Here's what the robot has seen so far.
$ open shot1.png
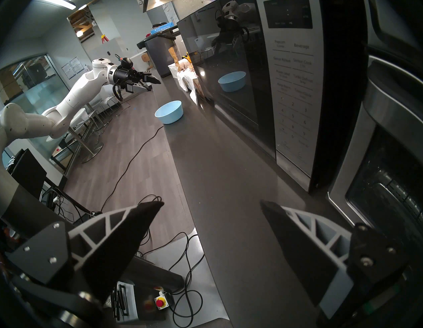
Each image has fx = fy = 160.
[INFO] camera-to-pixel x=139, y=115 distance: 3356 mm
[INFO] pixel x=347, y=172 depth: 163 mm
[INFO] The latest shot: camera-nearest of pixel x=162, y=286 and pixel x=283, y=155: pixel x=283, y=155
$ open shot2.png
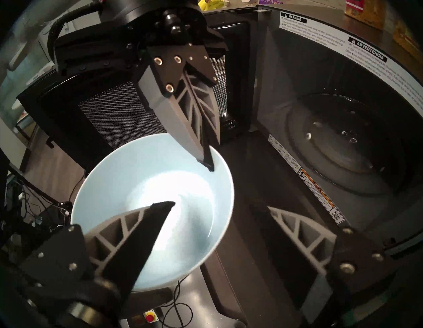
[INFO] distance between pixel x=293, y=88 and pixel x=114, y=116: 438 mm
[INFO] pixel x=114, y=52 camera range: 91 mm
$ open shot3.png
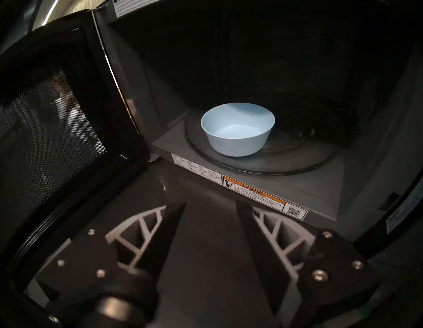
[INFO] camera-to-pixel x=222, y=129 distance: 304 mm
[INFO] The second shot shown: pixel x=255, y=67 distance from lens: 318 mm
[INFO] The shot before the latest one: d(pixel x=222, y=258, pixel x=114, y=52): 336 mm
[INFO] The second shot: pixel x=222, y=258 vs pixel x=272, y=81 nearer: pixel x=222, y=258
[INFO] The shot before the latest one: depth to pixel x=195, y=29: 110 mm
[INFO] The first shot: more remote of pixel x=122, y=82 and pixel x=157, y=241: pixel x=157, y=241
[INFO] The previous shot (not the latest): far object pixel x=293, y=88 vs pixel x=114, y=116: pixel x=293, y=88
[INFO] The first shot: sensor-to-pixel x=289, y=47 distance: 147 mm
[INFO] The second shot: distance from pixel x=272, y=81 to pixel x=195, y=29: 307 mm
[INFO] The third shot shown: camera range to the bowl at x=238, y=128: 304 mm
